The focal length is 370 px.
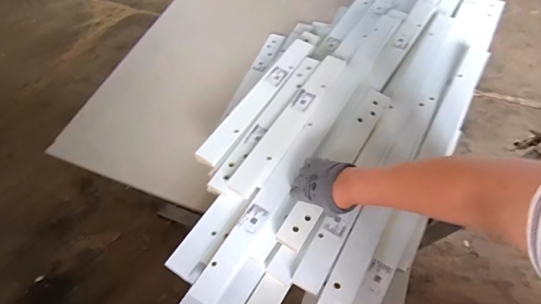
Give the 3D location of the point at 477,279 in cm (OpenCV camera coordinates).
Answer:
(71.8, 44.5, 128.6)

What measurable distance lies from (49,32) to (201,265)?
7.184 feet

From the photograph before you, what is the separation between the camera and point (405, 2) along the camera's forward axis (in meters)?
1.056

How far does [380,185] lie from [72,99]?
6.154 feet

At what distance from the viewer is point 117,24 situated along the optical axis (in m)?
2.263

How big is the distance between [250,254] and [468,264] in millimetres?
1013

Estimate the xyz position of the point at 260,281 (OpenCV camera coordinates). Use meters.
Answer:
(-0.017, 0.231, 0.660)

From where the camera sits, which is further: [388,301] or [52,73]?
[52,73]

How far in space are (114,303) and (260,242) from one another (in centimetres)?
95.8

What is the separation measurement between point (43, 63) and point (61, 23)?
1.183 feet

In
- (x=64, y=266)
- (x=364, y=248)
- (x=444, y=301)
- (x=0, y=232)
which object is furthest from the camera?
(x=0, y=232)

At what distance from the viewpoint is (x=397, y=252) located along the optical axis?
2.145 feet

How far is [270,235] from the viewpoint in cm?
68.0

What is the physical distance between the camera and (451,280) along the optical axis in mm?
1312

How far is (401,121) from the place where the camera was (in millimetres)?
820

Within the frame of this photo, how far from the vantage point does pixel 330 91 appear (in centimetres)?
82.9

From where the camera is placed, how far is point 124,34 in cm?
219.4

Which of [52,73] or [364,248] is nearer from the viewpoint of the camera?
[364,248]

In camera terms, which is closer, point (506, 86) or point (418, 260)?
point (418, 260)

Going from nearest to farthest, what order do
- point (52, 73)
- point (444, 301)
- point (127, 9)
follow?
point (444, 301)
point (52, 73)
point (127, 9)

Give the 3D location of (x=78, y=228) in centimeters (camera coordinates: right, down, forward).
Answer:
(-76.1, 30.4, 146.5)

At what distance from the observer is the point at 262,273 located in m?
0.654

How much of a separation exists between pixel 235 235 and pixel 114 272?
0.939 metres
